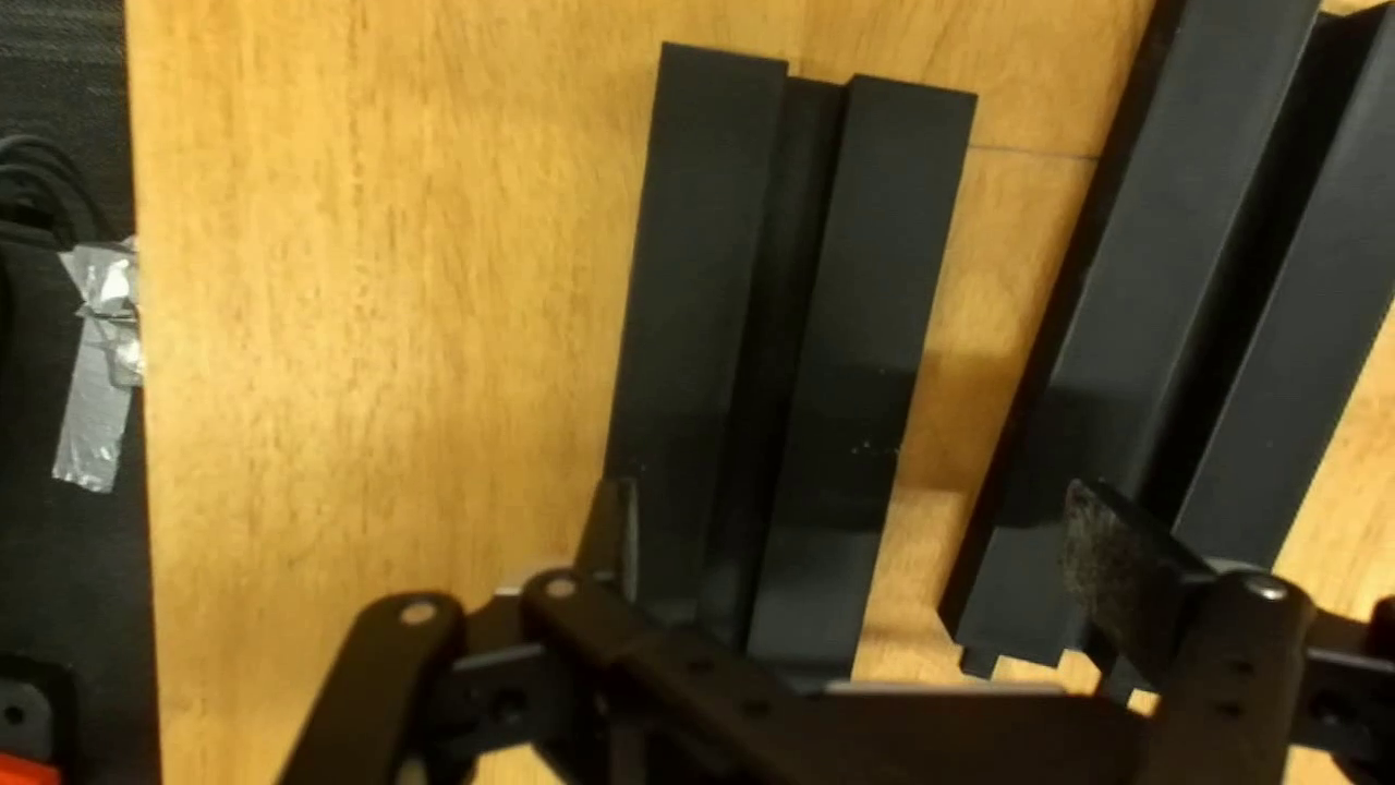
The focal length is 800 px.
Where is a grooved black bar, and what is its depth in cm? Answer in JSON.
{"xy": [908, 121], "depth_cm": 16.1}
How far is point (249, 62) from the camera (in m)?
0.172
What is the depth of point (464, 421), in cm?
18.8
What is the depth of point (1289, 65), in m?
0.162
